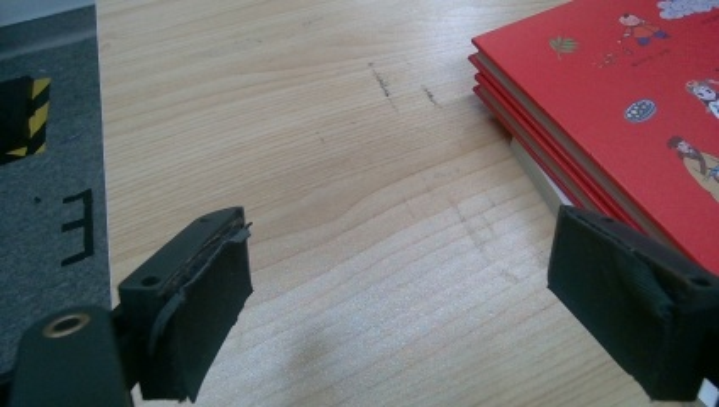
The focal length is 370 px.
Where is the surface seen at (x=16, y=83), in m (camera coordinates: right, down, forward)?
(-1.065, -0.371, 1.133)

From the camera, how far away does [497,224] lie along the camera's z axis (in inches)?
6.19

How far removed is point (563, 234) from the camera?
91 millimetres

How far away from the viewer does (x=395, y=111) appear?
0.19m

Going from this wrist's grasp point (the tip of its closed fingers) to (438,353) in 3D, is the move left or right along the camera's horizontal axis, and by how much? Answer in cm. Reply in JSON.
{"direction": "right", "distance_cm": 1.9}

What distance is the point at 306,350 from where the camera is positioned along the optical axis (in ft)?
0.45

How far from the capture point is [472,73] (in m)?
0.21

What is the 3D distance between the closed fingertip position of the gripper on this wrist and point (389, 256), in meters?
0.04

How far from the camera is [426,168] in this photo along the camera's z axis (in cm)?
17.4

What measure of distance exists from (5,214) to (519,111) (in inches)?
47.13

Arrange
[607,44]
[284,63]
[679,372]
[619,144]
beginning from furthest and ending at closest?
[284,63] > [607,44] > [619,144] > [679,372]

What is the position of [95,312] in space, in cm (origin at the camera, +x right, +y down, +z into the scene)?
(-4.5, 1.9, 6.2)

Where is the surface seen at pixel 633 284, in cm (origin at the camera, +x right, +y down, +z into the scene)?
(5.3, 1.6, 7.1)

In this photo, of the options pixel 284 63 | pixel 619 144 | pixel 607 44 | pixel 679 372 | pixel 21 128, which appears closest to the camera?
pixel 679 372

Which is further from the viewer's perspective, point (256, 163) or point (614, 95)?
point (256, 163)

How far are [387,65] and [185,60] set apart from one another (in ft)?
0.40

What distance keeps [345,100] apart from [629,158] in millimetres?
131

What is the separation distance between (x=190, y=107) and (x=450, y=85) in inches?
5.65

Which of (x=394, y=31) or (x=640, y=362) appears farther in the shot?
(x=394, y=31)

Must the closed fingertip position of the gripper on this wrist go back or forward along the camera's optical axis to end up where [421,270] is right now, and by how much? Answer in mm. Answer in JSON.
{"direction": "forward", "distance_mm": 36}

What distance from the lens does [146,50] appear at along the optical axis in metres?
0.23

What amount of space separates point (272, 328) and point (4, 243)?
1.08m

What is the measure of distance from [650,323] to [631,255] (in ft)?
0.04

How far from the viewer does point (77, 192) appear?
0.92m

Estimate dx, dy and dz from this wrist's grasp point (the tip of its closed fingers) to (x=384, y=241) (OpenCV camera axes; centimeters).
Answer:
(0.0, 0.9, 4.3)

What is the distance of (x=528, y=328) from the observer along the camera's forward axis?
13.5 cm
